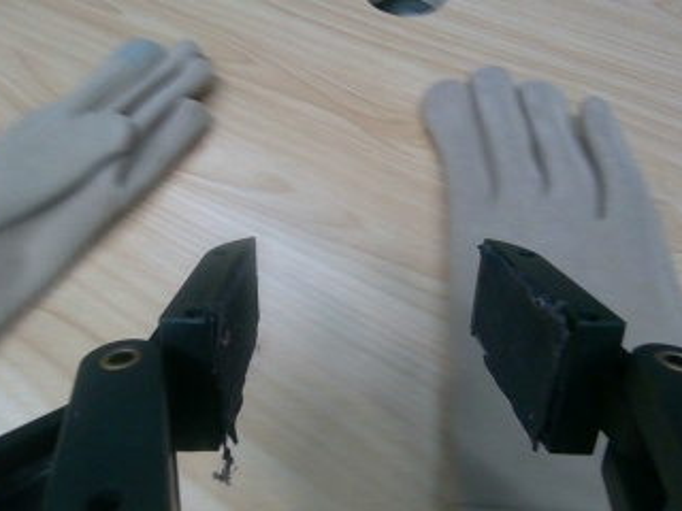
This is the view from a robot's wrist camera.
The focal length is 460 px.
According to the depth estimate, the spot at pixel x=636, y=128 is 23 centimetres from the camera.
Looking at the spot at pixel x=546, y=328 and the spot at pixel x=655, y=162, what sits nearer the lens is the spot at pixel x=546, y=328.
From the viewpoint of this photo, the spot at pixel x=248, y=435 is 15 centimetres away.
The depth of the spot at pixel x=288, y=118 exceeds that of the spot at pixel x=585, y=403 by 15 centimetres.
